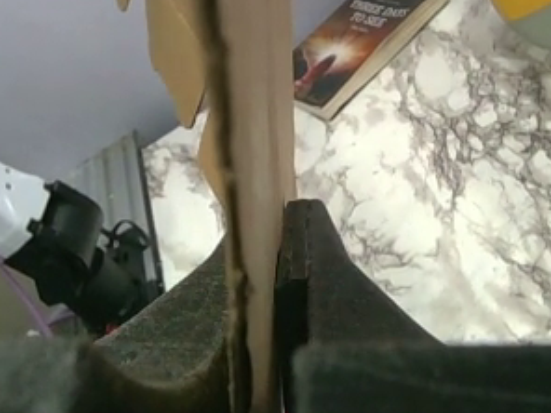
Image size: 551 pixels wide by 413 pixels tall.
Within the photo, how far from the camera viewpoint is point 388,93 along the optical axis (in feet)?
2.542

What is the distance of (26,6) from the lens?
85.7 centimetres

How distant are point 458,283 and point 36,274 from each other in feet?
1.246

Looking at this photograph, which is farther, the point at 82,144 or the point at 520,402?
the point at 82,144

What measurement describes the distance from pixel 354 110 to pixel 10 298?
18.02 inches

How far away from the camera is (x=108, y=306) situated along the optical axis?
74.3cm

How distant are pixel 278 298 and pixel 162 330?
17 mm

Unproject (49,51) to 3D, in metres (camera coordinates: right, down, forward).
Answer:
(-0.277, -0.191, 0.897)

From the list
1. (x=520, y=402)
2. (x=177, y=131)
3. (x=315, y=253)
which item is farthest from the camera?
(x=177, y=131)

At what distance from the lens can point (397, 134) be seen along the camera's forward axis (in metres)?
0.728

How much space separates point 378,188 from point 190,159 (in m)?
0.281

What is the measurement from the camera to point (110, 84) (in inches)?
37.14

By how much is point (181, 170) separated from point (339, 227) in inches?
10.47

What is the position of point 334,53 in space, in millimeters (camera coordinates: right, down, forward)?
(70, -183, 856)

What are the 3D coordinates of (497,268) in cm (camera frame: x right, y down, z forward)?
(17.4, 4.8, 57.4)

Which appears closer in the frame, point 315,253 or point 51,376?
point 51,376

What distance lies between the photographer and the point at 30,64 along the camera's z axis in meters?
0.902

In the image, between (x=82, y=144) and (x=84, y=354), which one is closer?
(x=84, y=354)

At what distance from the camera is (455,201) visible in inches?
25.07

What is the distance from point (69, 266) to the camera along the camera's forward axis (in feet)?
2.267

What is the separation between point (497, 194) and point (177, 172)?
407 millimetres

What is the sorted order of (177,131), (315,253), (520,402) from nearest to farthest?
(520,402) → (315,253) → (177,131)

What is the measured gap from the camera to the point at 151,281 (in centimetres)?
77.5
